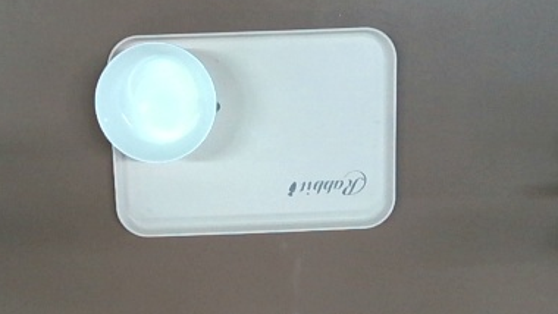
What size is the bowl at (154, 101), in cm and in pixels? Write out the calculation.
Actual span ≈ 12.0 cm
Edge pixels: (97, 115), (215, 90)
Span in the image = √((215 − 97)² + (115 − 90)²) = 121 px
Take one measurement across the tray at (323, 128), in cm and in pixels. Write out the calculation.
Actual span ≈ 21.9 cm
Edge pixels: (252, 33), (258, 232)
Span in the image = √((258 − 252)² + (232 − 33)²) = 199 px
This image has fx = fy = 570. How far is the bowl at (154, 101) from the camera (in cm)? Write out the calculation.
Distance from the camera = focal length × actual span ÷ span in the image = 570 × 12.0 ÷ 121 = 56.5 cm
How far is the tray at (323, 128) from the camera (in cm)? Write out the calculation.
Distance from the camera = focal length × actual span ÷ span in the image = 570 × 21.9 ÷ 199 = 62.7 cm
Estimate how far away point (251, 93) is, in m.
0.612
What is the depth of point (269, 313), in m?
0.647
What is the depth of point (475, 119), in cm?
61.9
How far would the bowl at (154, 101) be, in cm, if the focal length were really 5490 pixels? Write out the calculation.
Distance from the camera = focal length × actual span ÷ span in the image = 5490 × 12.0 ÷ 121 = 544.5 cm
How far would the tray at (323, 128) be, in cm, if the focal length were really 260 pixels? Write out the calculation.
Distance from the camera = focal length × actual span ÷ span in the image = 260 × 21.9 ÷ 199 = 28.6 cm
